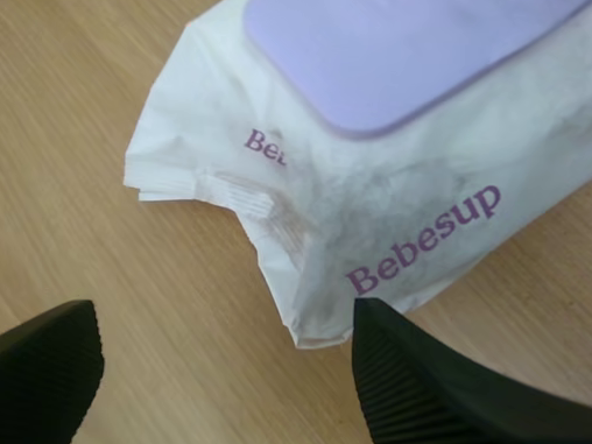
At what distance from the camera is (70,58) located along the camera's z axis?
0.795ft

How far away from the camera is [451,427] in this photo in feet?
0.21

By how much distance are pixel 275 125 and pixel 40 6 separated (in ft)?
0.71

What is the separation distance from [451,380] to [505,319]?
109 mm

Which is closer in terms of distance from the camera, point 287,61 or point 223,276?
point 287,61

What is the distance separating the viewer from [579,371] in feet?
0.52

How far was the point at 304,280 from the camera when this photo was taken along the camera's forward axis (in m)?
0.13

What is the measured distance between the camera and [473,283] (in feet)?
0.57

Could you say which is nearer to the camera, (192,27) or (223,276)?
(192,27)

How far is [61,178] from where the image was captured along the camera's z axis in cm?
21.7

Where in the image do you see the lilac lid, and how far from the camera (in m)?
[423, 22], 0.121 m

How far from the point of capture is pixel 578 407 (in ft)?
0.21

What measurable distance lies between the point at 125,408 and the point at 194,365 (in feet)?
0.11

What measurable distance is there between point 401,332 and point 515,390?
0.086 feet

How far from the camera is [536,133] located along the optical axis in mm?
123

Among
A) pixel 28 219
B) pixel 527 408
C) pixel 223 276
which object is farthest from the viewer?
pixel 28 219

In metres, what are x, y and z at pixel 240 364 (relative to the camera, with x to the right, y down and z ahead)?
(-0.022, 0.056, 0.176)

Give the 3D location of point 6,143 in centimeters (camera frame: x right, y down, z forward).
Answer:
(-15.2, -4.1, 22.9)
